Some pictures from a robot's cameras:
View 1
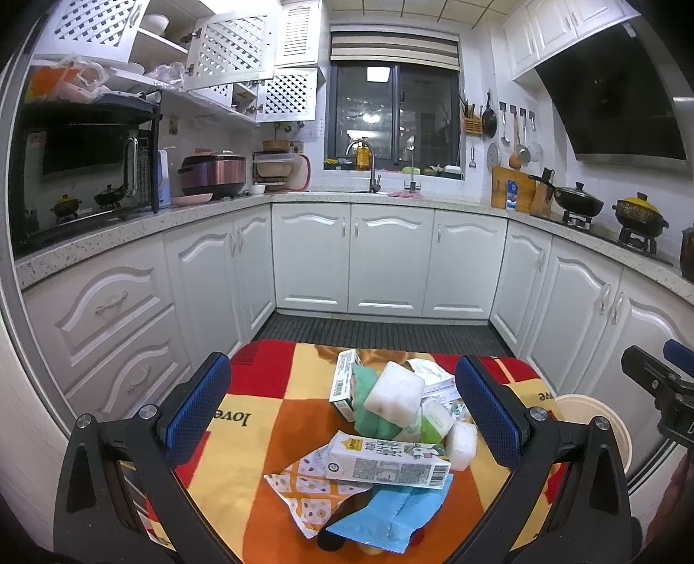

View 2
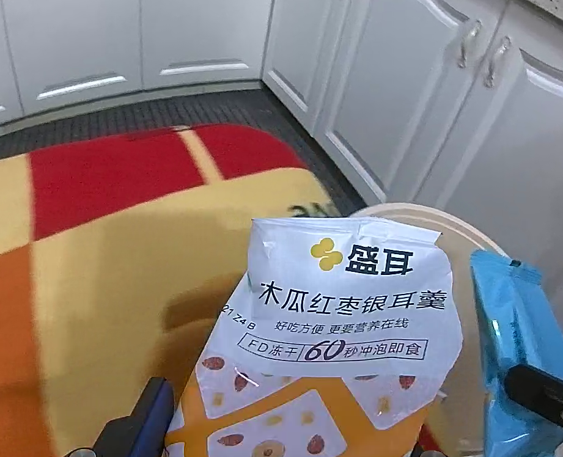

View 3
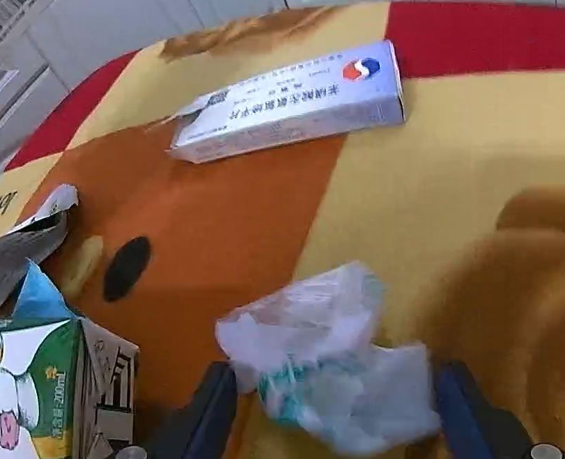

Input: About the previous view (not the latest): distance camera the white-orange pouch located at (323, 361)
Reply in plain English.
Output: 0.10 m, roughly.
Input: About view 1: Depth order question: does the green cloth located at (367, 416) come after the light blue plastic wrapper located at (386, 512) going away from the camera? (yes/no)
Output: yes
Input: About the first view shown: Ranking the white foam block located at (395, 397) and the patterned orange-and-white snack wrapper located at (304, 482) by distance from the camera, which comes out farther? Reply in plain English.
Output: The white foam block, by depth.
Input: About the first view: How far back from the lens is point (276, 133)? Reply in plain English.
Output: I'd estimate 1.79 m.
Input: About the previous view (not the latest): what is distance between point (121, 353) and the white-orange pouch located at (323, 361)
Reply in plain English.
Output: I get 0.12 m.
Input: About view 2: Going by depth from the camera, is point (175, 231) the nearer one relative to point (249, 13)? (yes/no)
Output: yes
